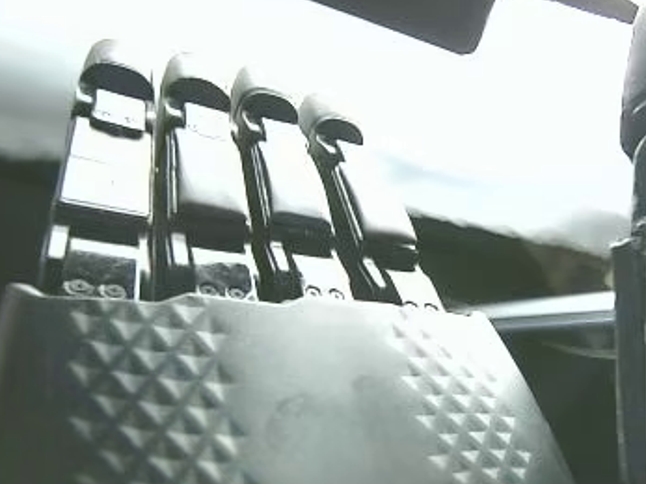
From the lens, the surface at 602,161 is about 51 cm away.
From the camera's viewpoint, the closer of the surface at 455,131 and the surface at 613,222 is the surface at 455,131.
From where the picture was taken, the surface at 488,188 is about 50 cm away.
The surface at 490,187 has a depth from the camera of 50 cm.
